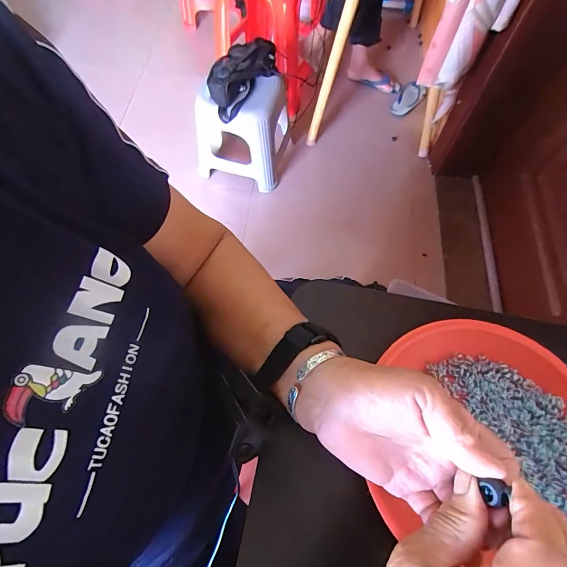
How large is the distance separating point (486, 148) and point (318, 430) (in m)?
1.44

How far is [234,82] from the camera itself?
3.772 feet

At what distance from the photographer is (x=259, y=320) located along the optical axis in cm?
28.6

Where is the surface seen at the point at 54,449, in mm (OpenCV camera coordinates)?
(-127, 92, 196)

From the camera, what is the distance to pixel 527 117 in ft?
3.79

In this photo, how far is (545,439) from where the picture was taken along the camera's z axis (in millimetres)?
289

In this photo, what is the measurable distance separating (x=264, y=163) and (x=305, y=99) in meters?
0.36

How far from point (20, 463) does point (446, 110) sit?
148.8cm

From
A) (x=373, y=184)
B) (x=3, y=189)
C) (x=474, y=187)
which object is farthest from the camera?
(x=373, y=184)

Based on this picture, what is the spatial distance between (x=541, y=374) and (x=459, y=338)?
0.07 metres

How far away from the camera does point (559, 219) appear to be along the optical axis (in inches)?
38.81

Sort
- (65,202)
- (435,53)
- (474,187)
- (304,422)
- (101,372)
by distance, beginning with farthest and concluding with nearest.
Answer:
1. (474,187)
2. (435,53)
3. (304,422)
4. (101,372)
5. (65,202)

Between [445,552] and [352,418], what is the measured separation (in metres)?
0.08

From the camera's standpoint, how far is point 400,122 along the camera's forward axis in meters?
1.57

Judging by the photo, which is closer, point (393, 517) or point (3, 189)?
point (3, 189)

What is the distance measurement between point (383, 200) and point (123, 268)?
58.80 inches

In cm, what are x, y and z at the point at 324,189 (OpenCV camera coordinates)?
(18.6, -42.8, 160.5)

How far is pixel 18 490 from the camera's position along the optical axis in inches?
7.09

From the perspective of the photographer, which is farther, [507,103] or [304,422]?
[507,103]

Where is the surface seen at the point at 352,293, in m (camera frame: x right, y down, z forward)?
(0.073, 0.011, 0.369)

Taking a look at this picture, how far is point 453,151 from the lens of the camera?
4.618ft

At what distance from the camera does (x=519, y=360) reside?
309mm

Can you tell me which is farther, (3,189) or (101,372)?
(101,372)
